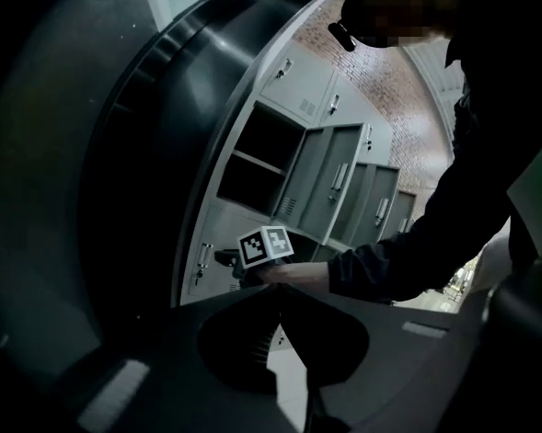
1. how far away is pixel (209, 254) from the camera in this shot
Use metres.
0.534 metres
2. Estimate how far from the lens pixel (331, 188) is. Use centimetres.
39.7 centimetres
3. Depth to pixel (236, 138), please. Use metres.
0.478 metres
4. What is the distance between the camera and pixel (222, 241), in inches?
21.2 inches
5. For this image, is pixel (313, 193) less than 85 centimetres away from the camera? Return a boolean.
True
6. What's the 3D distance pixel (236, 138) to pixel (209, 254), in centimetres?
46.6 centimetres
